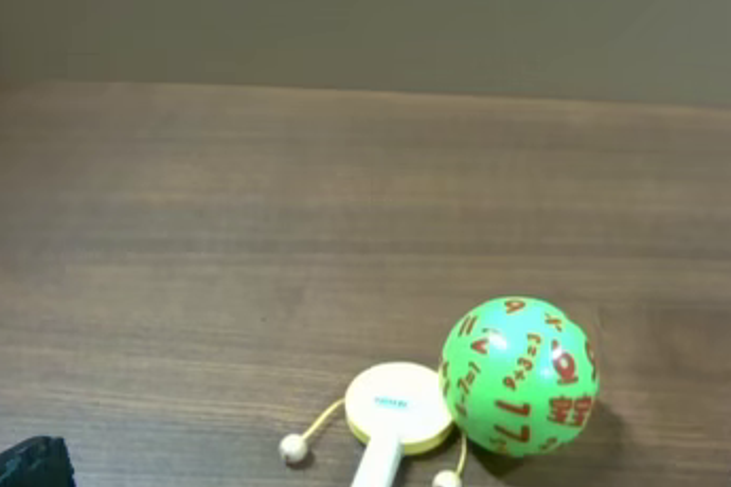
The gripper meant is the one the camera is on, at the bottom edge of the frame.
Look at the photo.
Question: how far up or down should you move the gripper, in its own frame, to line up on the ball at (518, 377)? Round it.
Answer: You'd move 0.09m down.

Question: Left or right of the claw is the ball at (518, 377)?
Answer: Confirmed: right.

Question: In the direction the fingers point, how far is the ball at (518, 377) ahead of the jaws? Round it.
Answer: Approx. 0.14m.

